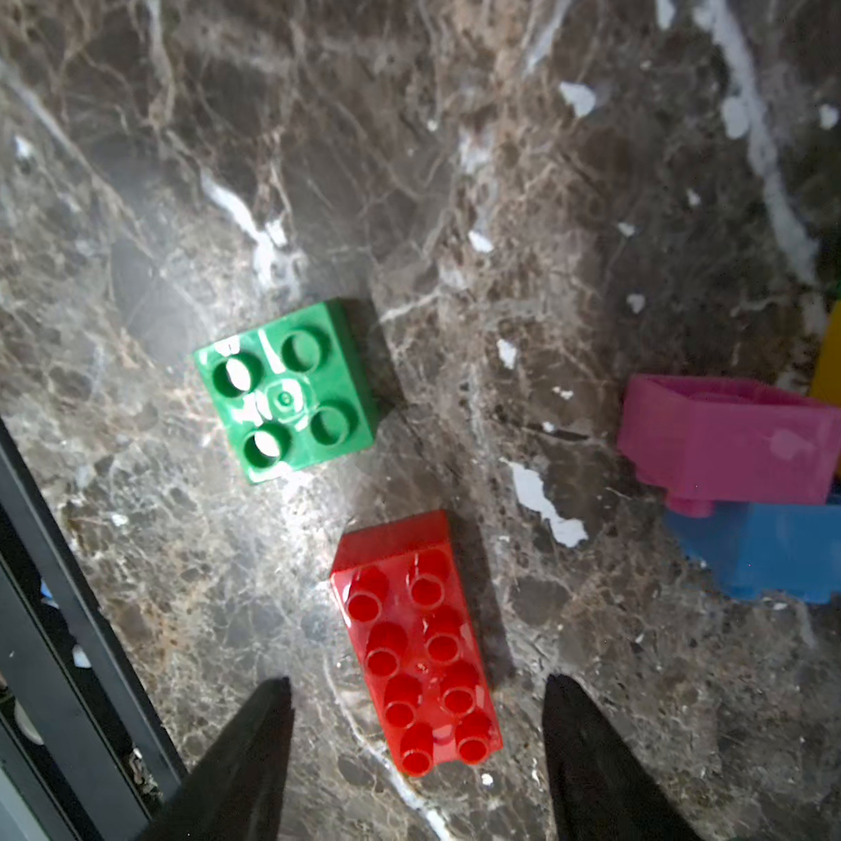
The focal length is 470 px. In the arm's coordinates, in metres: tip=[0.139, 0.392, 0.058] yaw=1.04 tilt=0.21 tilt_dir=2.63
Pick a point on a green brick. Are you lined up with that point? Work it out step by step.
Green brick: at (283, 375)
Where the gripper would land: (413, 621)
Gap right in the image ~ -0.028 m
Gap up in the image ~ 0.058 m
Image right, in the arm's axes = (cos(yaw), sin(yaw)) = (cos(1.04), sin(1.04)) = (0.506, 0.862)
Image up, in the arm's axes = (-sin(yaw), cos(yaw)) = (-0.862, 0.506)
Move = gap right * image right + gap up * image up = -0.028 * (0.506, 0.862) + 0.058 * (-0.862, 0.506) = (-0.064, 0.005) m
Target = tip + move = (0.139, 0.392) + (-0.064, 0.005) = (0.075, 0.397) m
Length of the move = sqrt((-0.064)**2 + 0.005**2) = 0.064 m
Lined up (within 0.02 m)? 0.064 >= 0.02, so no
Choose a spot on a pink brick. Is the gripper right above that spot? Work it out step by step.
Pink brick: at (722, 439)
Where the gripper would land: (413, 621)
Gap right in the image ~ 0.062 m
Gap up in the image ~ 0.048 m
Image right, in the arm's axes = (cos(yaw), sin(yaw)) = (cos(1.04), sin(1.04)) = (0.506, 0.862)
Image up, in the arm's axes = (-sin(yaw), cos(yaw)) = (-0.862, 0.506)
Move = gap right * image right + gap up * image up = 0.062 * (0.506, 0.862) + 0.048 * (-0.862, 0.506) = (-0.010, 0.078) m
Target = tip + move = (0.139, 0.392) + (-0.010, 0.078) = (0.129, 0.470) m
Length of the move = sqrt((-0.010)**2 + 0.078**2) = 0.079 m
Lined up (within 0.02 m)? 0.079 >= 0.02, so no
